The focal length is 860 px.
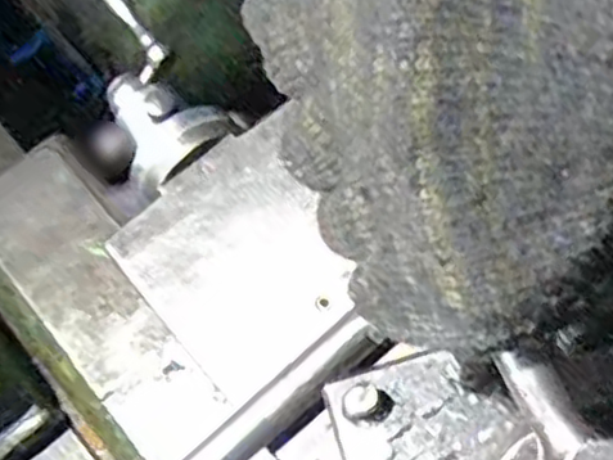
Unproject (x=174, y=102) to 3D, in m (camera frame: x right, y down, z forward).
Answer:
(-0.068, -0.066, 0.478)

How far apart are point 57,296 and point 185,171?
16.7 centimetres

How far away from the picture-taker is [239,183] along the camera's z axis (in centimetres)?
45.0

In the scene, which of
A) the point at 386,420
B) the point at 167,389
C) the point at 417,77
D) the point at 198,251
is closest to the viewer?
the point at 417,77

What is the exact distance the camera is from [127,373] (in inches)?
21.20

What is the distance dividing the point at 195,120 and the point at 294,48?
24.3 centimetres

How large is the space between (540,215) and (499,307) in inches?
0.96

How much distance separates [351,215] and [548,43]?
0.208ft

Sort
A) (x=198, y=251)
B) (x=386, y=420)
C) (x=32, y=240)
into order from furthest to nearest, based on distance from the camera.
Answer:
(x=32, y=240), (x=198, y=251), (x=386, y=420)

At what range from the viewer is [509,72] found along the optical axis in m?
0.198

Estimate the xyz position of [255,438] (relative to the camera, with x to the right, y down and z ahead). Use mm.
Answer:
(-23, 94, 384)

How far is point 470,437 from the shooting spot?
28.8 cm

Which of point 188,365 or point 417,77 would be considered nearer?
point 417,77

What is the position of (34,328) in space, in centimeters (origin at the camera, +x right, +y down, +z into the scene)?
(-17.1, 6.4, 57.3)

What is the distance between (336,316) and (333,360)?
31 millimetres

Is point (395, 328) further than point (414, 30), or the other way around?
point (395, 328)

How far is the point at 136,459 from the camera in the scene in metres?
0.527

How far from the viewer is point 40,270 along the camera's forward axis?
581mm

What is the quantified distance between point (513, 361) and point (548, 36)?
0.279 feet

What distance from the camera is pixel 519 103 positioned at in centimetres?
19.8

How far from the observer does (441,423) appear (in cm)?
29.1

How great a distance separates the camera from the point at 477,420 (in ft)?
0.950
